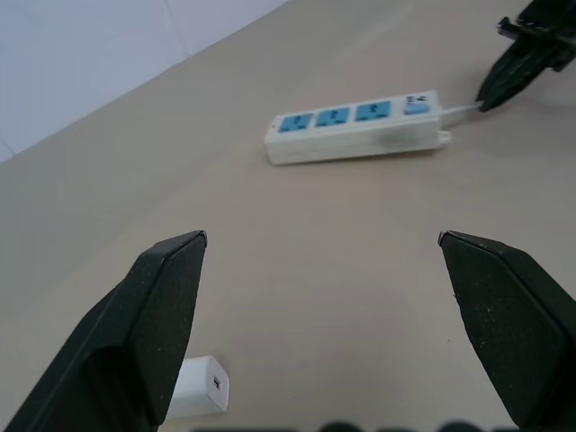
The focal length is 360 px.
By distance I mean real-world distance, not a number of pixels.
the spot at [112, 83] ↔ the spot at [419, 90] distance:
47.3 centimeters
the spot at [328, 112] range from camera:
34.6 centimeters
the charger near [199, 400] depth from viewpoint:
18.6 centimeters
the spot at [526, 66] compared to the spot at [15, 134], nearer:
the spot at [526, 66]
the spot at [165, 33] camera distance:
61.4 centimeters
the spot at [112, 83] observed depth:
57.1 centimeters
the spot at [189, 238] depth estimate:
9.0 centimeters
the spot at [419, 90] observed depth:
39.4 centimeters
